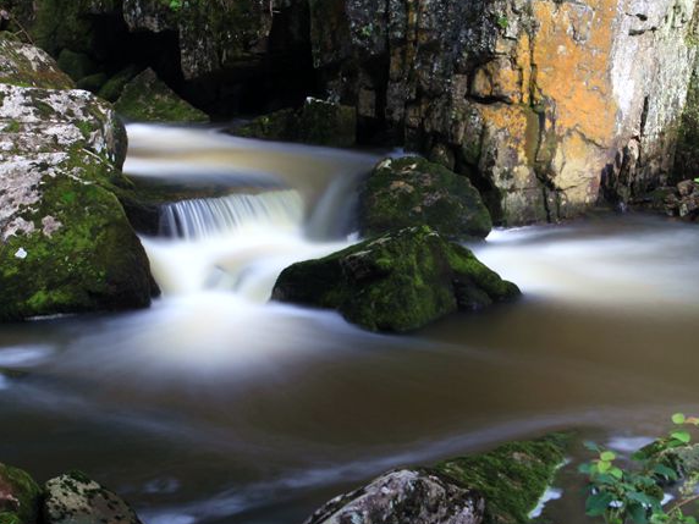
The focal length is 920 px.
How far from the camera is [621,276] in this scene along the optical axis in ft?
28.5

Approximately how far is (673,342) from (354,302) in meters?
2.49

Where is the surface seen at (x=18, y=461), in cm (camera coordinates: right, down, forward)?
(-173, 105, 489)

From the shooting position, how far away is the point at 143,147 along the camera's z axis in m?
11.3

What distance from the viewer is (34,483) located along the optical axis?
165 inches

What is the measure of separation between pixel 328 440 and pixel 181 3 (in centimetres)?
942

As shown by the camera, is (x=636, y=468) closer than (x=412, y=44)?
Yes

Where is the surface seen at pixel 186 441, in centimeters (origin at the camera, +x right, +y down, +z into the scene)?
(-91, 101, 517)

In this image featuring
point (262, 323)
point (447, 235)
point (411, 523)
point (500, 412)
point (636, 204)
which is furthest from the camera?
point (636, 204)

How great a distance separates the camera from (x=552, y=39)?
968cm

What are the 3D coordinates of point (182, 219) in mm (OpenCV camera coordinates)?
(-1572, -402, 8805)

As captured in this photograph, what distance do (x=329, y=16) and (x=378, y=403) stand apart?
7.42 metres

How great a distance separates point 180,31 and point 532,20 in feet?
18.9

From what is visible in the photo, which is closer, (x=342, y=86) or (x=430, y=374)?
(x=430, y=374)

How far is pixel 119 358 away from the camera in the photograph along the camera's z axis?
6.47 m

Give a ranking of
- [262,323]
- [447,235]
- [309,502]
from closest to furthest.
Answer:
[309,502], [262,323], [447,235]

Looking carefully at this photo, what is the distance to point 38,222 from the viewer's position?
728 cm

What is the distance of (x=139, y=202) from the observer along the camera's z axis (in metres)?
8.72

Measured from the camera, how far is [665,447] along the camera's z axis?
3840 millimetres

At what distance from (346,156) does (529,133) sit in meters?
2.22

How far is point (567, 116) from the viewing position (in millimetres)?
9956

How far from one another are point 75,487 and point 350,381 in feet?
7.71

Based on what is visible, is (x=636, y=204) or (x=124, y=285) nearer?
(x=124, y=285)
